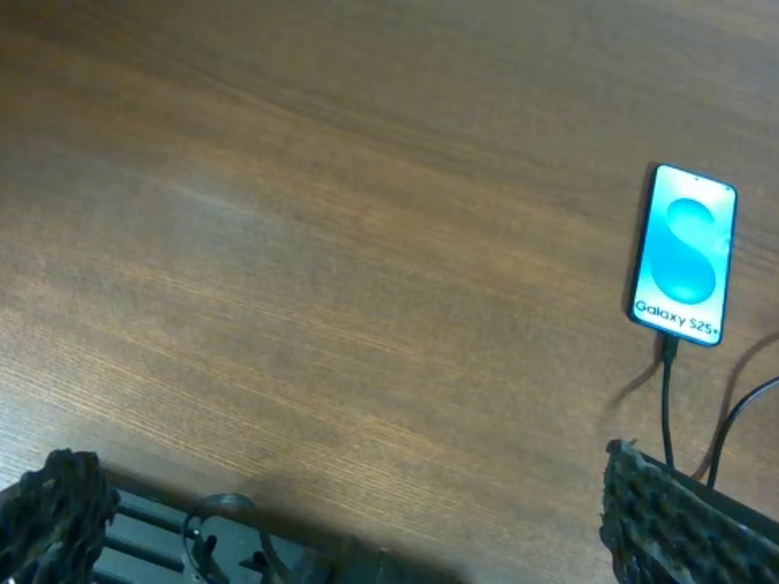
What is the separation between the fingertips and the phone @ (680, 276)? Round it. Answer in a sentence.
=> From the end effector fingertips to the phone @ (680, 276) it is 43 cm.
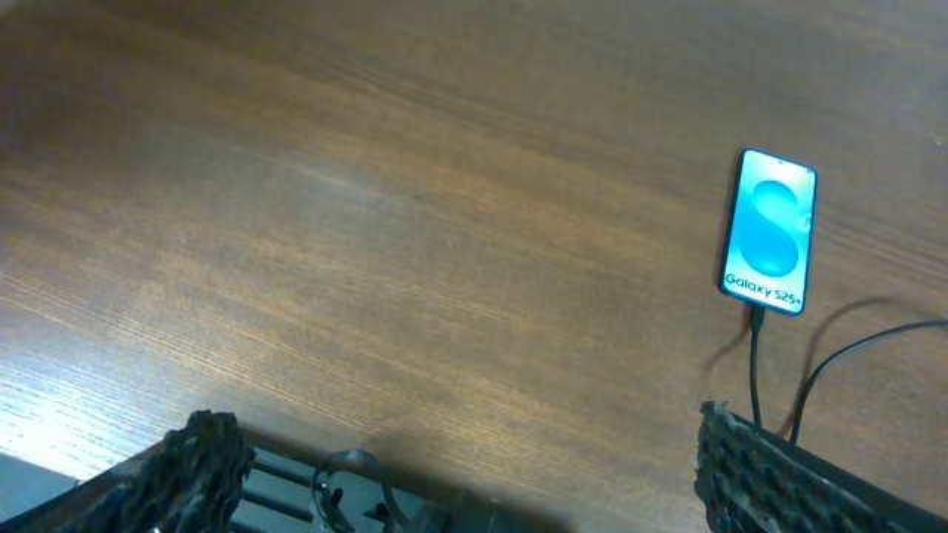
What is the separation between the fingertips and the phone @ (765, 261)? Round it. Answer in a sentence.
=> From the end effector fingertips to the phone @ (765, 261) it is 43 cm.
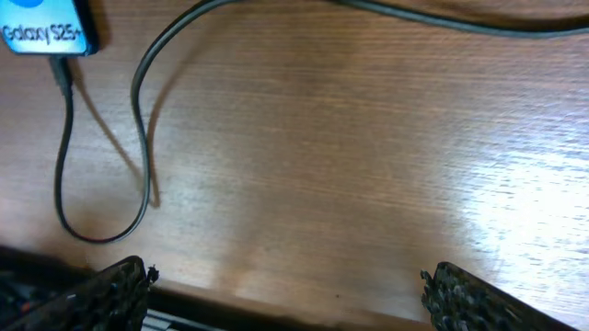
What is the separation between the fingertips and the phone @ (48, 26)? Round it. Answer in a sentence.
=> From the end effector fingertips to the phone @ (48, 26) it is 21 cm.
